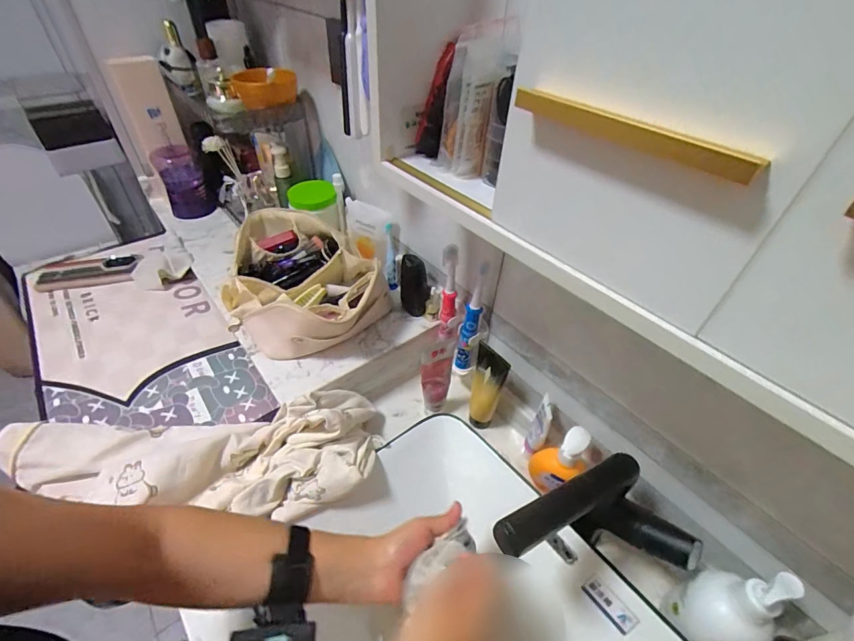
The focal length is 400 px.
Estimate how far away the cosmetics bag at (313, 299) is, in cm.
66.9
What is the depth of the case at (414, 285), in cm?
66.5
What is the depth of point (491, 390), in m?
0.591
